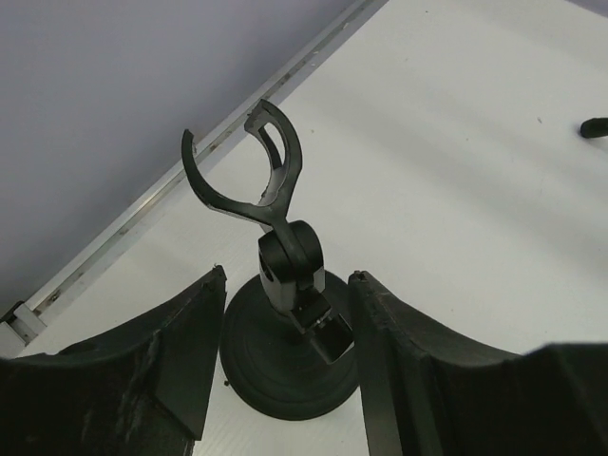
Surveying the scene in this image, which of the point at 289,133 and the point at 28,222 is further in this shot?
the point at 28,222

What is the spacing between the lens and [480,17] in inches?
17.49

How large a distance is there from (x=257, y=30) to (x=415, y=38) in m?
0.183

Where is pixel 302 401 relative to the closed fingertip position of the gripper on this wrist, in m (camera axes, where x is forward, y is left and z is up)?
(0.106, -0.004, -0.098)

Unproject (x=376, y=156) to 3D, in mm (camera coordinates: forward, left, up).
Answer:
(358, -68, 73)

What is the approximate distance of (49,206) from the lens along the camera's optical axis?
0.295 m

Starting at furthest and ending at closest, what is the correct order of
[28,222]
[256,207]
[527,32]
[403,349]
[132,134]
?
[527,32], [132,134], [28,222], [256,207], [403,349]

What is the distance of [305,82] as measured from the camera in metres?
0.397

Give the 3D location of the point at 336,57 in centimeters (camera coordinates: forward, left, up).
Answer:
(41.3, -3.4, 19.5)

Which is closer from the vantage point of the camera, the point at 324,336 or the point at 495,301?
the point at 324,336

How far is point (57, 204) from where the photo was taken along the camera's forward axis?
299mm

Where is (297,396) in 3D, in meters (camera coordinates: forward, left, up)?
(0.256, 0.006, -0.113)

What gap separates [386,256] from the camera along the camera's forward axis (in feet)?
1.037

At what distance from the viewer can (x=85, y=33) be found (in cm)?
24.3

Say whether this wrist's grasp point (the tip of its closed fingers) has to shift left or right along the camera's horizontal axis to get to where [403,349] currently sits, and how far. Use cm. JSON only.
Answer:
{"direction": "right", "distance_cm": 2.6}

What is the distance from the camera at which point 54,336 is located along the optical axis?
285mm

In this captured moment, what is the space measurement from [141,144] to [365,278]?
0.285m

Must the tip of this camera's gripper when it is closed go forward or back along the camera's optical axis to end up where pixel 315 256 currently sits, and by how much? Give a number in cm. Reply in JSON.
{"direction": "back", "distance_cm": 3.3}

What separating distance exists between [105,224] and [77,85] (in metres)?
0.143

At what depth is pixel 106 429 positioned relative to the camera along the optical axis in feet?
0.205

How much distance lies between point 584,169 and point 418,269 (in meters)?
0.203

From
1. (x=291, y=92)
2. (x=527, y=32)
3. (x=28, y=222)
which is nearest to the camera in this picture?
(x=28, y=222)

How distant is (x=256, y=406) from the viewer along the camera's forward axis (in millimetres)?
258

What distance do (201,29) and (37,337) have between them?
285 millimetres

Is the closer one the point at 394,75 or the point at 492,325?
the point at 492,325

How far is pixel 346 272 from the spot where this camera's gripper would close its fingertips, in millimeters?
166

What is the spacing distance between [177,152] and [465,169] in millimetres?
289
